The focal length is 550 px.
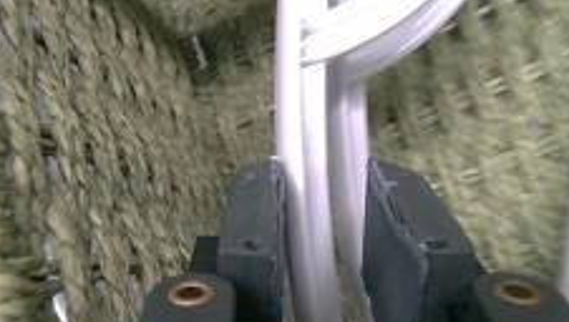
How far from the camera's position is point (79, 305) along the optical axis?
90 millimetres

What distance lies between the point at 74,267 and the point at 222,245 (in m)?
0.033

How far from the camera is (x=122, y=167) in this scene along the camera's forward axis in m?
0.121

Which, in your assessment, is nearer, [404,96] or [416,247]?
[416,247]

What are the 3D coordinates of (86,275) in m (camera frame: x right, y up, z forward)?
(-0.035, -0.020, 0.095)

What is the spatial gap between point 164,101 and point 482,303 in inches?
4.60

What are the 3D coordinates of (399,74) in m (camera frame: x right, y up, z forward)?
(0.038, 0.029, 0.185)

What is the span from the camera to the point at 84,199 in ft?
0.340

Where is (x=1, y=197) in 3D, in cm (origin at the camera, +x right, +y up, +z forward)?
(-4.4, -0.6, 8.2)

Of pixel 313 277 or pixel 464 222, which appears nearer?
pixel 313 277

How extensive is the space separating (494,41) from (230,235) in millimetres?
134

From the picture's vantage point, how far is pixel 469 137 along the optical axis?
0.176 metres

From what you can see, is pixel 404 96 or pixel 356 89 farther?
pixel 404 96

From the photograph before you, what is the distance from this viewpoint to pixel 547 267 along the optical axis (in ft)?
0.537

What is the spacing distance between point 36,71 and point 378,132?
0.374 feet

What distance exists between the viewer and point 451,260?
0.074 m

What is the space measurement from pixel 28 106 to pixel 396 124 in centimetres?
12.0

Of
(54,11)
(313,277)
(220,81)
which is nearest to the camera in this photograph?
(313,277)

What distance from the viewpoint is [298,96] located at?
3.92 inches

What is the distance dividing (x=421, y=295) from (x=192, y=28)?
0.513 ft

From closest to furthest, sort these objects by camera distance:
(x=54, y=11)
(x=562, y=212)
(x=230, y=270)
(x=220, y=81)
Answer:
(x=230, y=270)
(x=54, y=11)
(x=562, y=212)
(x=220, y=81)

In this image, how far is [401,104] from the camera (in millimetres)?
184

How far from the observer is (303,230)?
3.78 inches
